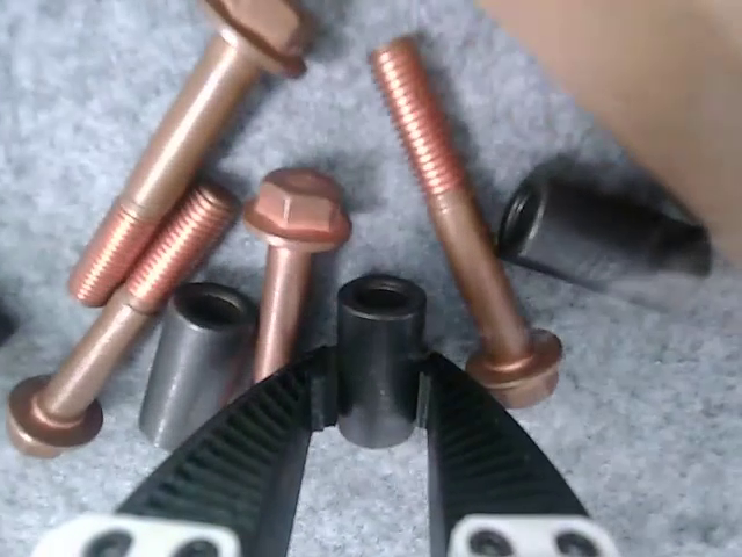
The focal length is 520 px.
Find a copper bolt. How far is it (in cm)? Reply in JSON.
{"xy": [516, 362], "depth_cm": 9.9}
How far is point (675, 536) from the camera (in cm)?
14.0
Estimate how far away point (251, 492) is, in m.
0.081
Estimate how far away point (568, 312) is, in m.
0.109
